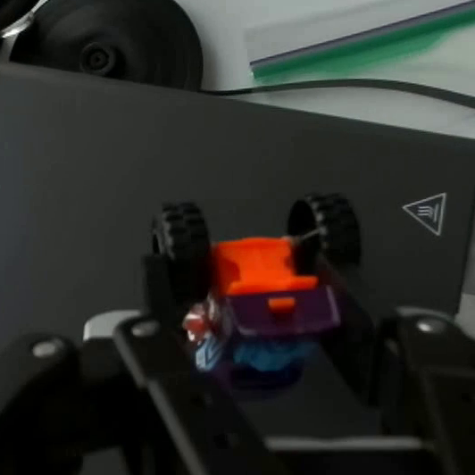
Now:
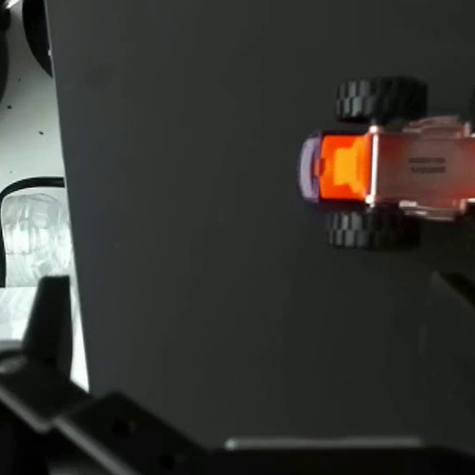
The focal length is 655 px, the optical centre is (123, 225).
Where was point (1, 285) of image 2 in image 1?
out of view
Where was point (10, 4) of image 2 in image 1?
[6, 34]
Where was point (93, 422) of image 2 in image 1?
on the gripper
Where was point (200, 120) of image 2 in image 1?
[80, 247]
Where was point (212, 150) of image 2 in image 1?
[79, 279]
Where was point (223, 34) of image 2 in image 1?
[131, 176]
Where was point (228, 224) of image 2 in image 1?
hidden
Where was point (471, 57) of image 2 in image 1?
hidden
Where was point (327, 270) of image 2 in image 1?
hidden
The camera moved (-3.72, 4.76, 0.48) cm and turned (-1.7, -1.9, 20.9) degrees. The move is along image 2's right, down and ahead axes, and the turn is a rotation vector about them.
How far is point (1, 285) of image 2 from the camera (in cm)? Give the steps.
Match in image 1: out of view, so can't triangulate
Depth by eye: about 44.2 cm
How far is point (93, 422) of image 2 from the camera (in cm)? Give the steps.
Match in image 1: it moves with the camera, so can't triangulate
Depth by eye: about 9.3 cm
